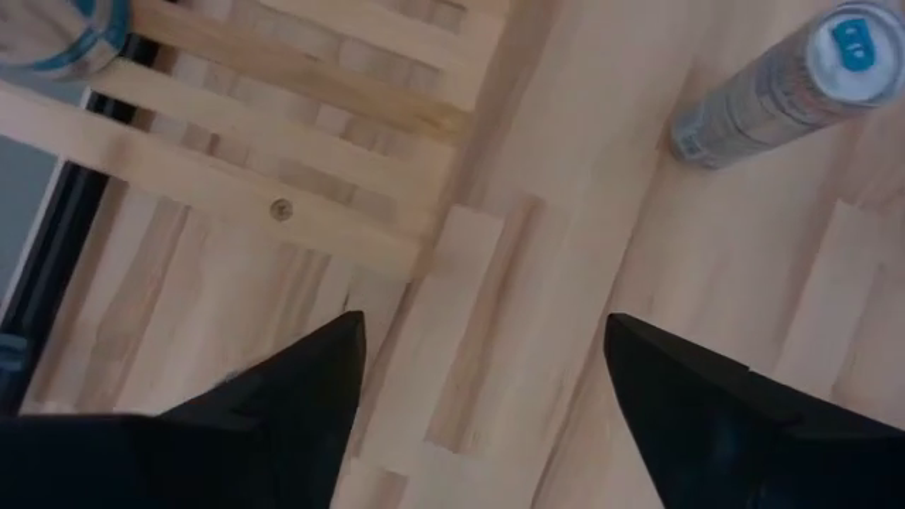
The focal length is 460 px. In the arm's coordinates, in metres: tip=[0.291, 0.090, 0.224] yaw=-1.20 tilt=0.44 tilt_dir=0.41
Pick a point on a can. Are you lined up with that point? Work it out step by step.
Can: at (827, 75)
Where the gripper would land: (476, 313)
Offset right in the image ~ 0.164 m
Offset up in the image ~ 0.114 m
Image right, in the arm's axes = (cos(yaw), sin(yaw)) = (cos(-1.20), sin(-1.20)) = (0.362, -0.932)
Image up, in the arm's axes = (-sin(yaw), cos(yaw)) = (0.932, 0.362)
Move = offset right * image right + offset up * image up = 0.164 * (0.362, -0.932) + 0.114 * (0.932, 0.362) = (0.166, -0.112) m
Goal = tip + move = (0.291, 0.090) + (0.166, -0.112) = (0.457, -0.022) m
Length of the move = sqrt(0.166**2 + (-0.112)**2) = 0.200 m
Lined up (within 0.02 m)? 0.200 >= 0.02, so no
